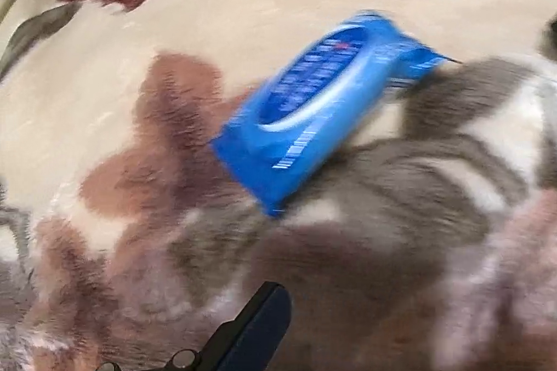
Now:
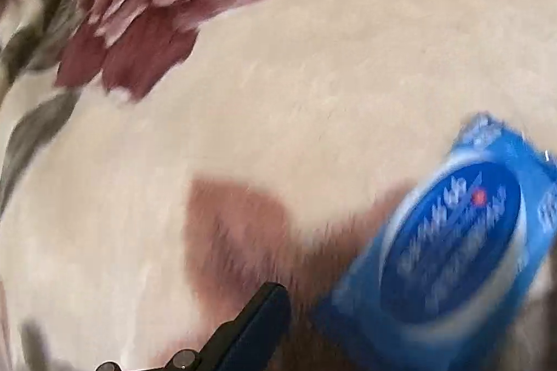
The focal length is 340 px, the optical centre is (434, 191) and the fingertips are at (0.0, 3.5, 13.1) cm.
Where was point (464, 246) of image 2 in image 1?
[319, 72]
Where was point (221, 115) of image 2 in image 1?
[189, 18]
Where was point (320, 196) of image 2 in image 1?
[242, 67]
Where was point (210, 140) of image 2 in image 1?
[176, 32]
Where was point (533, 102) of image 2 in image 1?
[424, 21]
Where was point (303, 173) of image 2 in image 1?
[235, 53]
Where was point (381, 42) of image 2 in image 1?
out of view
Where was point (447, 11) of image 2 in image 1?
out of view
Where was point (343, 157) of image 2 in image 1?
[266, 45]
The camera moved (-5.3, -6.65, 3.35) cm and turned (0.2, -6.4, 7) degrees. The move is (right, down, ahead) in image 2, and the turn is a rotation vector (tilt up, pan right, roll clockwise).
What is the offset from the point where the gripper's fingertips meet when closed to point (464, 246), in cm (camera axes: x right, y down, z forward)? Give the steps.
Same point in image 1: (319, 72)
Lens distortion: large, but it has little effect on this depth
Without the rotation = (319, 72) rotated by (-0.2, 6.4, -7) degrees = (347, 89)
Parallax in y = 89 − 246 = -157 px
Pixels from centre = 89 − 191 = -102 px
Depth = (focal length × move down − pixels from centre × move ahead) / parallax = (340 × (-6.65) − (-102) × 3.35) / (-157) = (-2261 − (-341.7)) / (-157) = -1919.3 / (-157) = 12.2 cm
Right of the camera = (x − centre x) × depth / focal length = (464 − 434) × 12.2 / 340 = 1.1 cm
Down from the camera = (y − centre y) × depth / focal length = (246 − 191) × 12.2 / 340 = 2.0 cm
From the fingertips = (right, down, depth) − fingertips = (1.1, 2.0, 12.2) − (0.0, 3.5, 13.1) = (1.1, -1.5, -0.9) cm
Would closing now pinch that exact spot? maybe
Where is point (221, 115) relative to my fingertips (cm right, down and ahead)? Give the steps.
Same point in image 1: (189, 18)
Lens distortion: too large to triangulate
Depth ≈ 18.0 cm
Right of the camera ≈ -13.5 cm
Down from the camera ≈ -4.8 cm
From the fingertips = (right, down, depth) − fingertips = (-13.5, -4.8, 18.0) − (0.0, 3.5, 13.1) = (-13.5, -8.3, 4.9) cm
Would closing now pinch that exact spot? no
